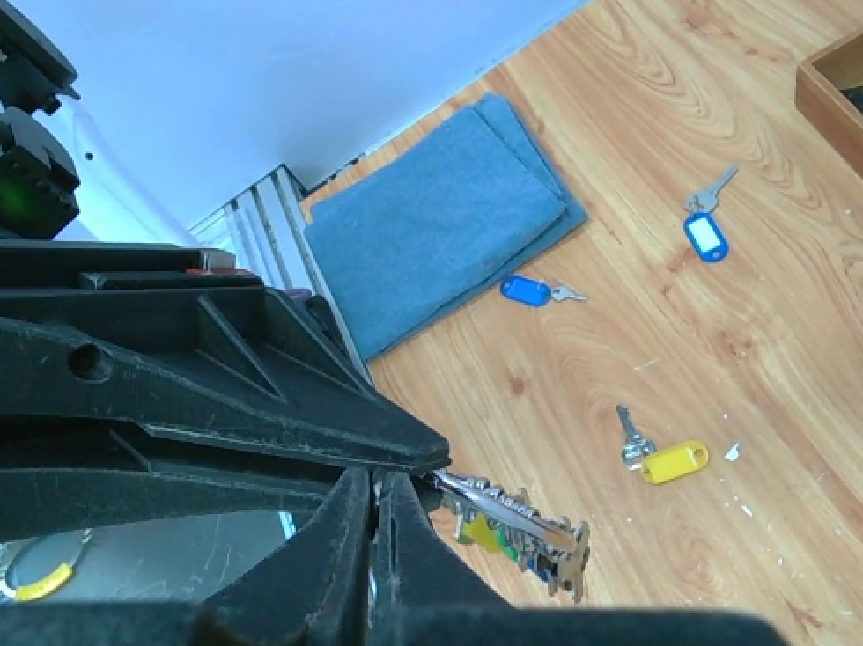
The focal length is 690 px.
To place the yellow-headed key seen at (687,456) at the blue cloth seen at (434,227), the robot would have to move it horizontally to the left in the image.
The way the blue cloth seen at (434,227) must go, vertically in the frame, to land at the yellow-headed key is down.
